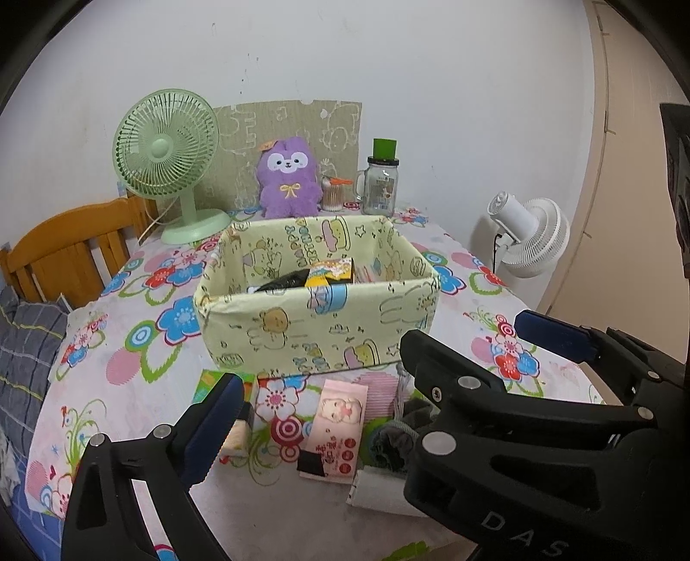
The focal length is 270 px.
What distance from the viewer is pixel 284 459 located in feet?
0.580

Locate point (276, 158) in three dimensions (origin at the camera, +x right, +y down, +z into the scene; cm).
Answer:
(-15.9, -32.1, 51.9)

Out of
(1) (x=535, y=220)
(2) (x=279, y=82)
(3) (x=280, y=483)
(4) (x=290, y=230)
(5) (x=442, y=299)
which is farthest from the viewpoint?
(1) (x=535, y=220)

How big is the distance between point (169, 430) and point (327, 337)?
152 millimetres

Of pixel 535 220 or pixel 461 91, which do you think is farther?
pixel 535 220

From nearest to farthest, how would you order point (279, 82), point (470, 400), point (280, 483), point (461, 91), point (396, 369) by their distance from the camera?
1. point (470, 400)
2. point (280, 483)
3. point (396, 369)
4. point (279, 82)
5. point (461, 91)

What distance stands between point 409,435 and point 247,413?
12.3 cm

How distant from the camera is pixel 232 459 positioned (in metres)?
0.169

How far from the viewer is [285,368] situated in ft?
0.738

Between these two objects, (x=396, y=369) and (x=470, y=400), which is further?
(x=396, y=369)

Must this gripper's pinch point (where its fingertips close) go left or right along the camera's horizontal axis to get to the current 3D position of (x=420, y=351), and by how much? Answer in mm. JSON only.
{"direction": "right", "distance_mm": 29}

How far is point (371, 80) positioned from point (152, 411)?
78.2cm

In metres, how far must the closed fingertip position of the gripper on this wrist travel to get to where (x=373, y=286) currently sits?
0.080

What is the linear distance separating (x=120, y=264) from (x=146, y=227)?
0.564 ft

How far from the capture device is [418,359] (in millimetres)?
103

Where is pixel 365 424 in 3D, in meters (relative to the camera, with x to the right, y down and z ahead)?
(0.015, 0.103, 0.207)

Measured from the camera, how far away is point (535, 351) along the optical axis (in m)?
0.273

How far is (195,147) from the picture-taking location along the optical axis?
13.85 inches

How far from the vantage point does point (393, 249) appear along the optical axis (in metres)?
0.283

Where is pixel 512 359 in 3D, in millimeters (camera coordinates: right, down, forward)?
(192, 68, 262)

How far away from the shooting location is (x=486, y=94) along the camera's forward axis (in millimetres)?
551

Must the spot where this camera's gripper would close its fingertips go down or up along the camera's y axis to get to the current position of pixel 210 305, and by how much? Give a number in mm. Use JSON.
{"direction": "up", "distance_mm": 32}

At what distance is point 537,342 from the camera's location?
0.420ft

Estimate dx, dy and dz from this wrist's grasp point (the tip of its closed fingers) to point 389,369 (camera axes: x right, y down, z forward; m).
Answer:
(0.041, 0.033, 0.125)

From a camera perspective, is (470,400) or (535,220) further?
(535,220)

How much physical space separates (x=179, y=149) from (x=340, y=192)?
0.382 m

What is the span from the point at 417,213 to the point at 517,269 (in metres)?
0.365
